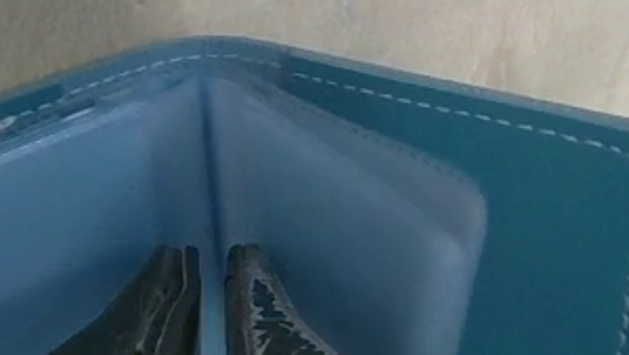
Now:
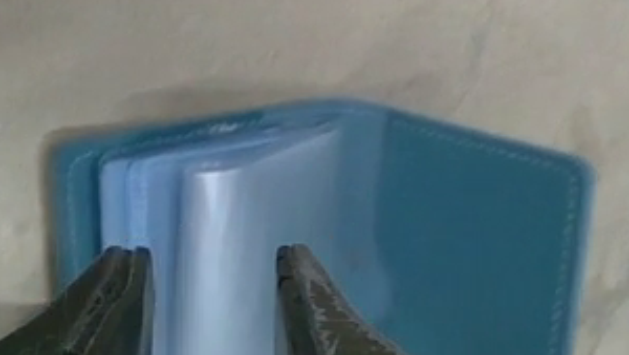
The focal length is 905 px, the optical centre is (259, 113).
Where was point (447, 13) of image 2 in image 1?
out of view
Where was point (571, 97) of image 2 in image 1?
[490, 35]
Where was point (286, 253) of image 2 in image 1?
on the gripper
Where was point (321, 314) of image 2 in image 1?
on the gripper
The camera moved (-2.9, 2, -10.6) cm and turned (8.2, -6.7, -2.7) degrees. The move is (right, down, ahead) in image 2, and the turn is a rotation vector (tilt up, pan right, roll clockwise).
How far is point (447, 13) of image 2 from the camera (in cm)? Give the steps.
Same point in image 1: out of view, so can't triangulate
Depth ≈ 26.7 cm
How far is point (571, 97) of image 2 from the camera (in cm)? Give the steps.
Same point in image 1: (490, 35)
Lens distortion: small
Without the rotation = (490, 35) rotated by (-8.2, 6.7, 2.7) degrees = (607, 178)
Disparity in y = 178 − 97 = 81 px
Pixels from centre = 178 − 113 = 65 px
Depth = (focal length × move down − pixels from centre × move ahead) ÷ disparity = (905 × 2 − 65 × (-10.6)) ÷ 81 = (1810 − (-689)) ÷ 81 = 2499 ÷ 81 = 30.9 cm
